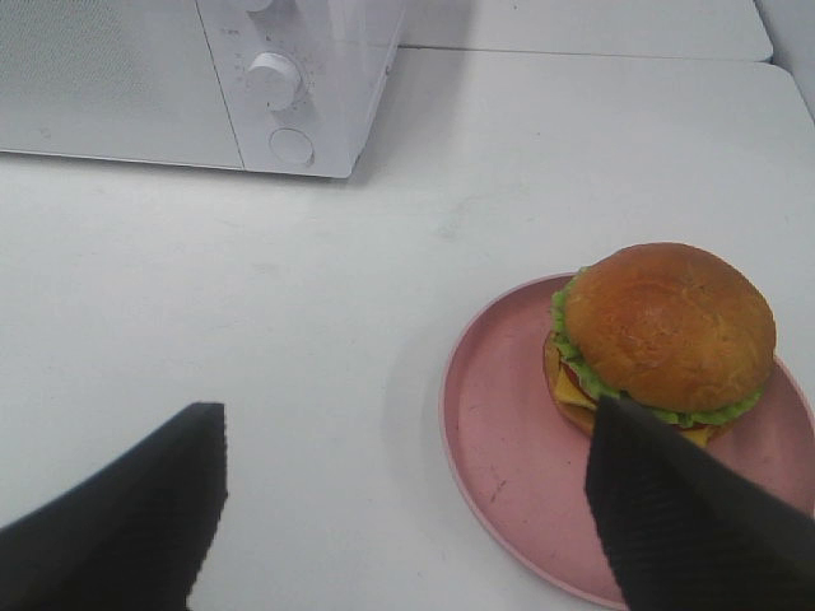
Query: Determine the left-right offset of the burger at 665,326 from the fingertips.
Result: Right: 13.4 cm.
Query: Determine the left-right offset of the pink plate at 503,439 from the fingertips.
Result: Right: 6.3 cm.
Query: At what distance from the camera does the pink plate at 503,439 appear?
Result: About 38.5 cm.
